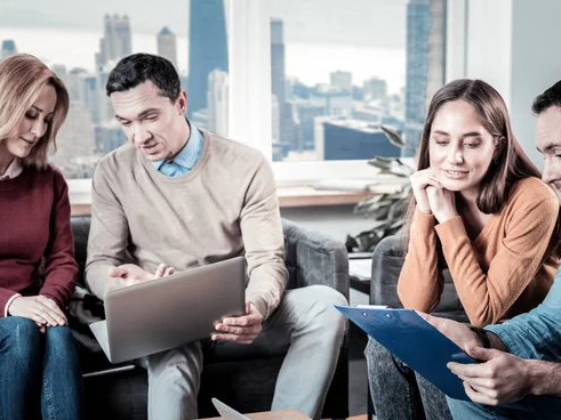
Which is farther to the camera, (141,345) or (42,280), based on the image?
(42,280)

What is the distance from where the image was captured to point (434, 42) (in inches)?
150

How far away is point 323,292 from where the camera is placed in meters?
2.61

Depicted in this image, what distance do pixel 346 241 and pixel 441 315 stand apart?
1.09 metres

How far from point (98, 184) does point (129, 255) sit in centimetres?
23

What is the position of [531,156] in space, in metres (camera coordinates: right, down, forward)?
(0.92, -0.19, 3.30)

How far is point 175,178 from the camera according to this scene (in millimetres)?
2747

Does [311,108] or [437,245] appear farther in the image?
[311,108]

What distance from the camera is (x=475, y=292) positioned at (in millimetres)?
2215

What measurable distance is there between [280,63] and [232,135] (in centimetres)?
36

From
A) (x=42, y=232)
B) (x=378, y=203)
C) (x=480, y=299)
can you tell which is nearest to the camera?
(x=480, y=299)

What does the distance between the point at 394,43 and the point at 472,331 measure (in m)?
2.10

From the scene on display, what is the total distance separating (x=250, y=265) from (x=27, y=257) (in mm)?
633

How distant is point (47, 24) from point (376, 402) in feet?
6.53

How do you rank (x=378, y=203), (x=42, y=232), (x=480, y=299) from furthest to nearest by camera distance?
(x=378, y=203), (x=42, y=232), (x=480, y=299)

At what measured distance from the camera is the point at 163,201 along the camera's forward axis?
2744 mm

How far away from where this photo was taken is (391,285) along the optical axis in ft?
8.86

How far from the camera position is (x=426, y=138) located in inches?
95.9

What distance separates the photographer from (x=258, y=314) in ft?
8.02

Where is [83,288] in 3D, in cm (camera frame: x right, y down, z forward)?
(-62, 25, 289)

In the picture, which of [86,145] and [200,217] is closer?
[200,217]

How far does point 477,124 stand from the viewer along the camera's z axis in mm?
2298

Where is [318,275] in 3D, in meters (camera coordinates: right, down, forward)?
(0.11, 0.20, 2.76)
